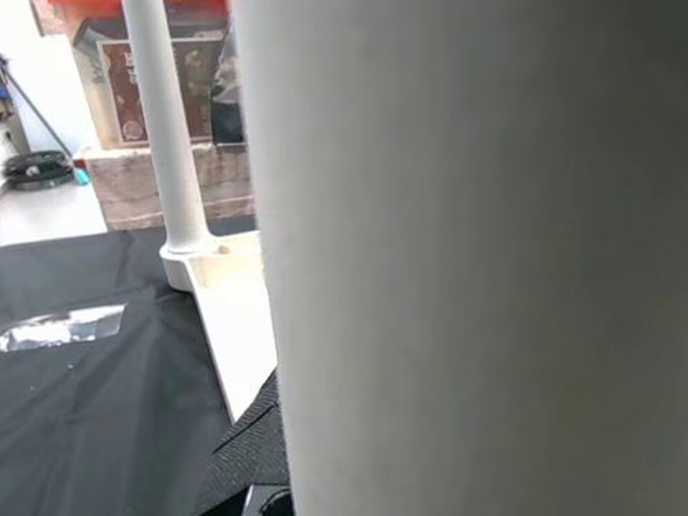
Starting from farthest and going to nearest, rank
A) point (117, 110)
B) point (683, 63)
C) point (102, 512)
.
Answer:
point (117, 110) → point (102, 512) → point (683, 63)

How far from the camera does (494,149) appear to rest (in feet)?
0.133

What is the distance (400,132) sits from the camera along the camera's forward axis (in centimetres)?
4.2

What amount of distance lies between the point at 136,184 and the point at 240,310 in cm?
75.4

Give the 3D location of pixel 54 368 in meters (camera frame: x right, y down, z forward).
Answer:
(-0.219, 0.085, 0.429)

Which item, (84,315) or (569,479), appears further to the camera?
(84,315)

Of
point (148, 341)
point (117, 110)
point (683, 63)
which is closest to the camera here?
point (683, 63)

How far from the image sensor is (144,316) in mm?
488

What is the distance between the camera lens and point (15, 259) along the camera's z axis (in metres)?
0.637

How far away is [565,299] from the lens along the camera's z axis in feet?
0.141

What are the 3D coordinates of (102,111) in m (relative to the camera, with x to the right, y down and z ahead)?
(-0.470, -0.286, 1.106)

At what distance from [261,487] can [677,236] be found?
5.5cm

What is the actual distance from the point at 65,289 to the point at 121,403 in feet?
0.705

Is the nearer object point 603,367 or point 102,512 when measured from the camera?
point 603,367

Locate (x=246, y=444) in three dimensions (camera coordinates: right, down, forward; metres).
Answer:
(-0.013, 0.026, 0.076)

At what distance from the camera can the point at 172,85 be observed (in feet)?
1.438

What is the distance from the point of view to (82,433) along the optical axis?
362mm

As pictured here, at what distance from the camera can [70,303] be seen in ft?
1.719

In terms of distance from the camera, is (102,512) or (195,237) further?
(195,237)

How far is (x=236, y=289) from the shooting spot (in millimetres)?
461

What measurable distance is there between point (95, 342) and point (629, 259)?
47.7cm

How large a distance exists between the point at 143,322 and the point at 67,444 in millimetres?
141
